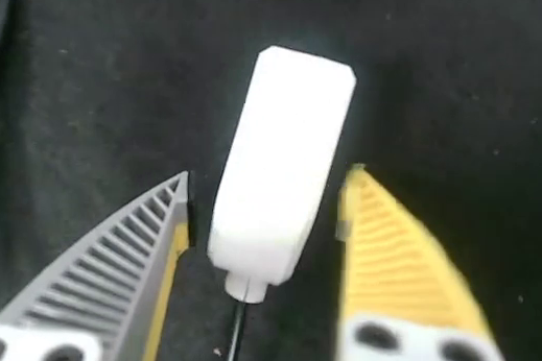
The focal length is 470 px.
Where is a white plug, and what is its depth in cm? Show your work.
Location: (299, 94)
Edge pixels: (238, 299), (311, 56)
Size in the image = √((311 − 238)² + (299 − 56)²) = 254 px
Real size ≈ 5.6 cm
Distance = focal length × real size ÷ size in the image = 470 × 5.6 ÷ 254 = 10.4 cm
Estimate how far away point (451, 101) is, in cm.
12.2
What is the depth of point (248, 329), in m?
0.13
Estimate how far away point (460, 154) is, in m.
0.12
